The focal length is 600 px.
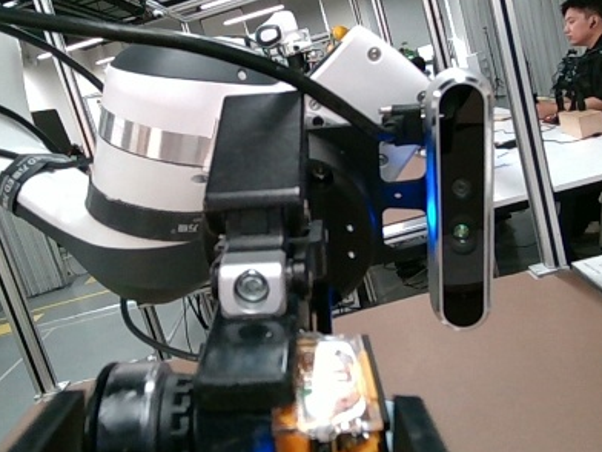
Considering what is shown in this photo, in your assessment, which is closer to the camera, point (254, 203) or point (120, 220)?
point (254, 203)

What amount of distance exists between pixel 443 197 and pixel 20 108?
32.4 cm

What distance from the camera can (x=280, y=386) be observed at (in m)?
0.14

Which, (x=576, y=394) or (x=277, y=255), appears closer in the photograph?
(x=277, y=255)

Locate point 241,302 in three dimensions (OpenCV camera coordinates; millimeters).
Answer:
(-15, 20, 155)

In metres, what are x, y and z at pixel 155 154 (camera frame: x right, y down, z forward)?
(-0.064, -0.031, 0.258)

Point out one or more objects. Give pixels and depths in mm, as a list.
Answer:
- switch (295, 434): 136 mm

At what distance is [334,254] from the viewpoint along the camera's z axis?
261mm

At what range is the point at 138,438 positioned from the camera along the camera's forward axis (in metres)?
0.14

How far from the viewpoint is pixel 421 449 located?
127 mm

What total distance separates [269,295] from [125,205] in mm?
149

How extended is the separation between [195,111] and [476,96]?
11.2cm

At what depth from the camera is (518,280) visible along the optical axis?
1225mm

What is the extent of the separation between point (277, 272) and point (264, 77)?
116mm

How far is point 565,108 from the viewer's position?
278.8cm

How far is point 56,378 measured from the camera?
133.2 centimetres

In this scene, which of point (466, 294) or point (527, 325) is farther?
point (527, 325)

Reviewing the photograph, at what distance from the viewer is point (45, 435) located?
0.13 m
